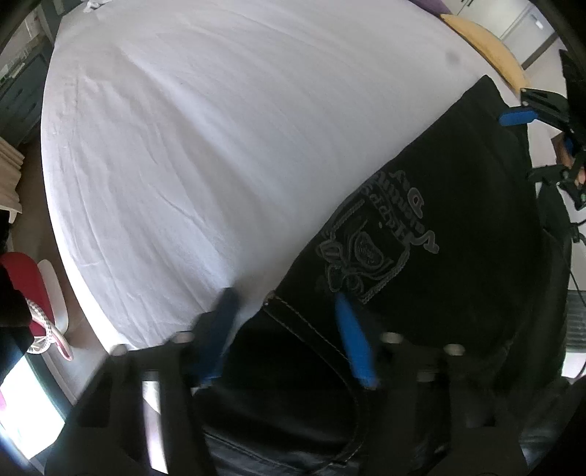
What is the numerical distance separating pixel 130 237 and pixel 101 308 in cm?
5.7

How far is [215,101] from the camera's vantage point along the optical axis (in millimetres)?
161

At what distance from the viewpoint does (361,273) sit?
0.151m

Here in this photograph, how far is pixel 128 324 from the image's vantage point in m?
0.115

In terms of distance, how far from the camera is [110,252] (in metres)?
0.122

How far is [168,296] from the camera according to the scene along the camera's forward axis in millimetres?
126

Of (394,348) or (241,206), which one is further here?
(241,206)

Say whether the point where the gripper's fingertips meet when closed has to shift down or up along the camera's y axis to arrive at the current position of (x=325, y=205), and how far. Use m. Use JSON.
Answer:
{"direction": "up", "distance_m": 0.058}

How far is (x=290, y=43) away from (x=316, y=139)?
157 millimetres

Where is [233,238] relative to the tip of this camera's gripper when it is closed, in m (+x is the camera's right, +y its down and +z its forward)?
(-0.036, -0.034, 0.012)

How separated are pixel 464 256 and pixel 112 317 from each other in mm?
306

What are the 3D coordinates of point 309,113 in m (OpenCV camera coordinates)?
(0.017, -0.108, 0.175)

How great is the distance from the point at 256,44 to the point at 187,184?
19.1 cm

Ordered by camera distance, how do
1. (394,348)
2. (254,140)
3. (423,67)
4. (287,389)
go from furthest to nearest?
(423,67), (254,140), (287,389), (394,348)

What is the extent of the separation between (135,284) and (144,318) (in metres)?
0.023

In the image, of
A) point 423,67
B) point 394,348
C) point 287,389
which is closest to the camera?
point 394,348

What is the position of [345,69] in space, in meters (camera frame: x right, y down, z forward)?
(0.064, -0.193, 0.200)

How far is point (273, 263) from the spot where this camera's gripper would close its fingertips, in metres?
0.025

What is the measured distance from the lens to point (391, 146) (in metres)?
0.187

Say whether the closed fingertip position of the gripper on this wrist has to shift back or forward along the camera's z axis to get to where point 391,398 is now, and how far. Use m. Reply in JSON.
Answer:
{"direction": "back", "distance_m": 0.084}

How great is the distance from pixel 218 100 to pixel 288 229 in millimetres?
128

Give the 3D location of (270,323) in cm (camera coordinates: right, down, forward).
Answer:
(-1.2, 5.2, 13.0)

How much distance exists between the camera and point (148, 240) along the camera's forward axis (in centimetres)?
13.0

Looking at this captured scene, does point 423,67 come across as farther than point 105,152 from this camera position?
Yes

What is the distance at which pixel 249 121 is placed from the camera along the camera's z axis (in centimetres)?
16.2

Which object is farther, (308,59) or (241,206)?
(308,59)

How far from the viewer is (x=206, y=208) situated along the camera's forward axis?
0.468 feet
